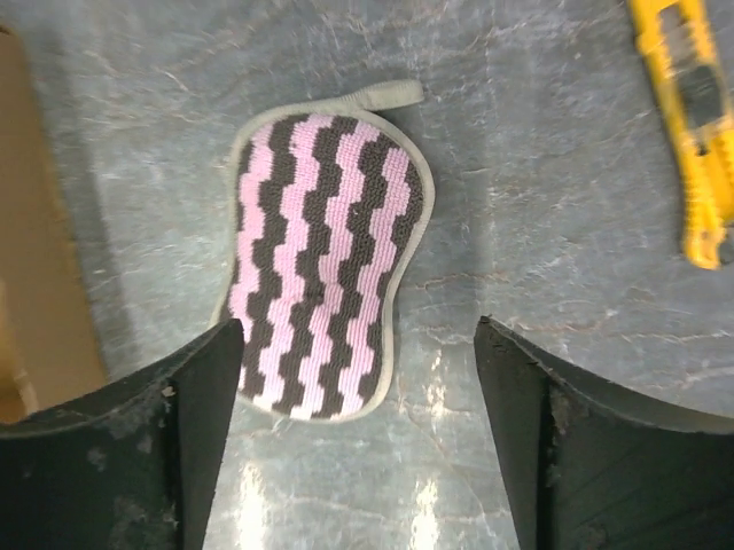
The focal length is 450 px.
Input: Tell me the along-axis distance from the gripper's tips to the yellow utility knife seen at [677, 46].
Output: About 0.102 m along the axis.
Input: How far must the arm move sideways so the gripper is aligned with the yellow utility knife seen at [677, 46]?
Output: From here, 0.129 m right.
